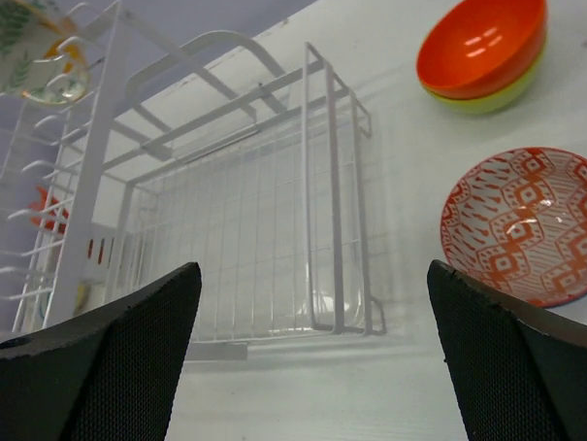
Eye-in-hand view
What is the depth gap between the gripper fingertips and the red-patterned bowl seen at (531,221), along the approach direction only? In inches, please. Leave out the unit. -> 4.3
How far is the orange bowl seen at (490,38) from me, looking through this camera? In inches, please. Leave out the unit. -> 13.9
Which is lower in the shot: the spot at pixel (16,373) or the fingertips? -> the spot at pixel (16,373)
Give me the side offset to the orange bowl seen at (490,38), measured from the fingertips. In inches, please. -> right: 6.4
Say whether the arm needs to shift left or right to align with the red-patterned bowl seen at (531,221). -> right
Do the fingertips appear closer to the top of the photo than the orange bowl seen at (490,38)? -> no
